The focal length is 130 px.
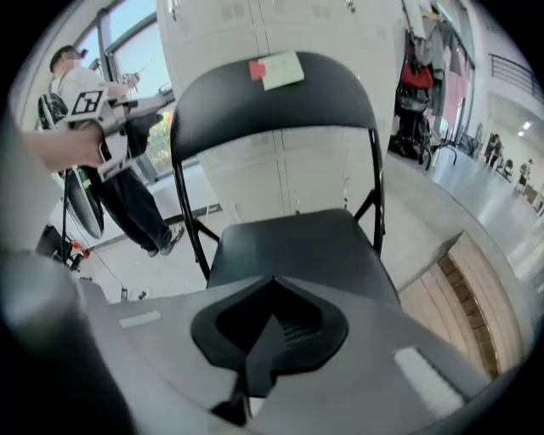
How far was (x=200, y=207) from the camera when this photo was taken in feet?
3.33

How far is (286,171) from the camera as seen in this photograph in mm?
539

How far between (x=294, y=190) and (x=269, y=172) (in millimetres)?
155

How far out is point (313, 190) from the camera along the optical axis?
2.067 feet

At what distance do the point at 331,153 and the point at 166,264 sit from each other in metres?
1.20

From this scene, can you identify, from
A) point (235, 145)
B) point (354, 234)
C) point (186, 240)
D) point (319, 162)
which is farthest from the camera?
point (186, 240)

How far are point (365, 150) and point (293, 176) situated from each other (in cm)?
39.4

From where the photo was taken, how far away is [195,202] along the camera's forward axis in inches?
38.56

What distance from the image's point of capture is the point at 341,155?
20.53 inches

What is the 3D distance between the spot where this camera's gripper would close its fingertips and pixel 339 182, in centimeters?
65.8

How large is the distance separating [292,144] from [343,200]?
18.00 inches

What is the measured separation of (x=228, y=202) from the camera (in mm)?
592

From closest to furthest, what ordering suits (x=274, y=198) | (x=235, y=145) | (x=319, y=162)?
(x=235, y=145), (x=319, y=162), (x=274, y=198)

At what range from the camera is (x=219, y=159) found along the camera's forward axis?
17.97 inches

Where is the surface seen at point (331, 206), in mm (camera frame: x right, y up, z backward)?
(331, 45, -719)

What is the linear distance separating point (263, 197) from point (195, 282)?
0.61m

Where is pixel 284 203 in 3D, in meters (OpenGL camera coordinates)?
(0.045, 0.053, -0.654)

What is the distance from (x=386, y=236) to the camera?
707 millimetres

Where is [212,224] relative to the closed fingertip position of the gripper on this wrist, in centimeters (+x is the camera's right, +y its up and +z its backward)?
(-48.5, -3.3, -84.2)

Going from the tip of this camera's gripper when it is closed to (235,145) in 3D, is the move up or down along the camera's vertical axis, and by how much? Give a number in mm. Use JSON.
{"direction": "up", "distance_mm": 308}

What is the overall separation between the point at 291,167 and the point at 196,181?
2.463ft

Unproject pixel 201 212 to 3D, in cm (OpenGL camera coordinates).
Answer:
(-66.5, 0.8, -105.2)

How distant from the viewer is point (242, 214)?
2.140ft

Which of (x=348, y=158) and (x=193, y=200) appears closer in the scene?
(x=348, y=158)

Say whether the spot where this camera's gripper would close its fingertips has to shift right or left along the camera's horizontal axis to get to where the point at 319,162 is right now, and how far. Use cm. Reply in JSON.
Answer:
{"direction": "right", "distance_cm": 20.1}

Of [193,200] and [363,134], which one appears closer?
[363,134]
